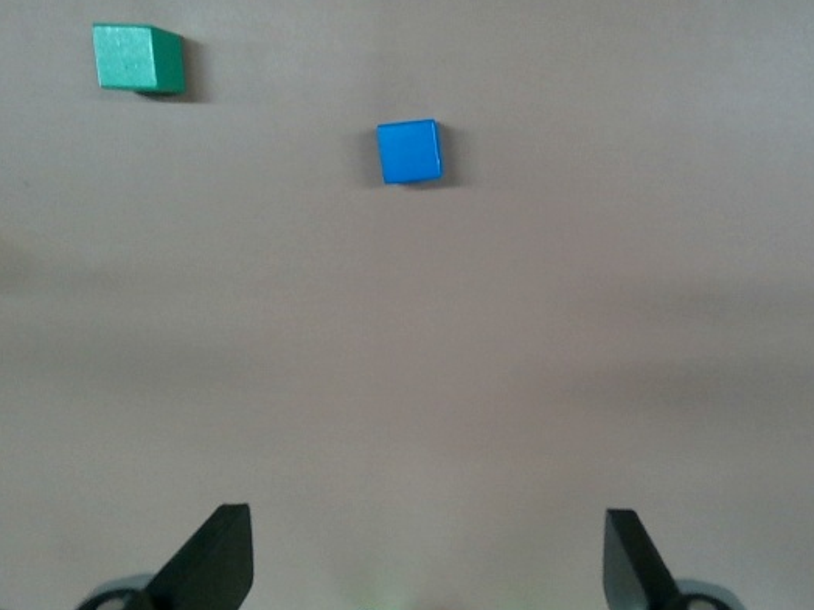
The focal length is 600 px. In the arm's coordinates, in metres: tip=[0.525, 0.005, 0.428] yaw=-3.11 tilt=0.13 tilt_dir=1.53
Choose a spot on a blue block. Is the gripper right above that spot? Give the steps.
Blue block: at (406, 145)
Spot straight below the gripper: (462, 259)
Offset right in the image ≈ -0.045 m
Offset up in the image ≈ 0.107 m
Image right, in the arm's axes = (cos(yaw), sin(yaw)) = (cos(-3.11), sin(-3.11)) = (-1.000, -0.032)
Image up, in the arm's axes = (-sin(yaw), cos(yaw)) = (0.032, -1.000)
Move = offset right × image right + offset up × image up = -0.045 × (-1.000, -0.032) + 0.107 × (0.032, -1.000) = (0.048, -0.106) m
Goal = tip + move = (0.525, 0.005) + (0.048, -0.106) = (0.573, -0.101) m
Length of the move = √(0.048² + (-0.106)²) = 0.116 m
Lined up (within 0.02 m)? 0.116 ≥ 0.02, so no
